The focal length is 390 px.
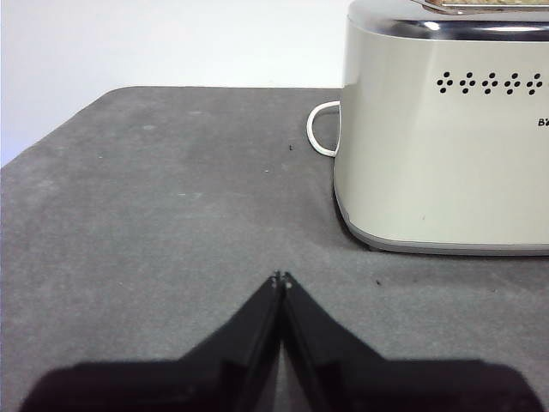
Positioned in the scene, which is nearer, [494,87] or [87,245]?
[494,87]

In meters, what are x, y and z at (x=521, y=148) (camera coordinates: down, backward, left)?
(-0.038, -0.261, -0.161)

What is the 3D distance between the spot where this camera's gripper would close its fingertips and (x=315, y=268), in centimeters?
19.8

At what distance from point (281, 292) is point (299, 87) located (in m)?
0.688

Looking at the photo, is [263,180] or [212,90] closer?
[263,180]

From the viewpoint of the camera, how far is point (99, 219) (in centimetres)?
38.9

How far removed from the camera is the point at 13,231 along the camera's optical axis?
373 mm

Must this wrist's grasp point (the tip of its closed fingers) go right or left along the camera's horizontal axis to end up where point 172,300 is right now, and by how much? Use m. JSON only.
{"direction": "left", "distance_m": 0.082}

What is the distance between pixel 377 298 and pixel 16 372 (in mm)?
249

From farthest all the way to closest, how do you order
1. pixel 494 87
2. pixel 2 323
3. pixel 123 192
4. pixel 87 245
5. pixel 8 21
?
1. pixel 8 21
2. pixel 123 192
3. pixel 87 245
4. pixel 2 323
5. pixel 494 87

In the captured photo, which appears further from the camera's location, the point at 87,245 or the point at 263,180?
the point at 263,180

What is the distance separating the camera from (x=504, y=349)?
25.6cm

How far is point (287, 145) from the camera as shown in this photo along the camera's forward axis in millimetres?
534

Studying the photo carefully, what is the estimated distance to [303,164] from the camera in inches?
19.17

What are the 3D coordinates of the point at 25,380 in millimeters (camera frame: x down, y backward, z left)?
(109, -243, 159)

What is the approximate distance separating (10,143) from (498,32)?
887 millimetres

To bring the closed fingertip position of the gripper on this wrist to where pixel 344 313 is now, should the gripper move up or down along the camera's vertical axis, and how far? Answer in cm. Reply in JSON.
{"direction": "down", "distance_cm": 5.1}

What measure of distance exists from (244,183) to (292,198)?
65mm

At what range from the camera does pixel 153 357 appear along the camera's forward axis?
0.257 meters

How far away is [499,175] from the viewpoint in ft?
0.898

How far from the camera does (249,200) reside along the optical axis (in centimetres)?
41.8

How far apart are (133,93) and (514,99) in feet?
2.156

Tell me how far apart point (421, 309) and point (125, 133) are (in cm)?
47.4

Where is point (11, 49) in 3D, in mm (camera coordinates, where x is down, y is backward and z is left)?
(-284, -702, 486)

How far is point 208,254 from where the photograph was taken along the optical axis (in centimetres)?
34.3

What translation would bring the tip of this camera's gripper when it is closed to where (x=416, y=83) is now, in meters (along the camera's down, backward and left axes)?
(-0.105, -0.117, -0.086)

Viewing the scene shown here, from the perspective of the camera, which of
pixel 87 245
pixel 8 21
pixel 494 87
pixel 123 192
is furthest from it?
pixel 8 21
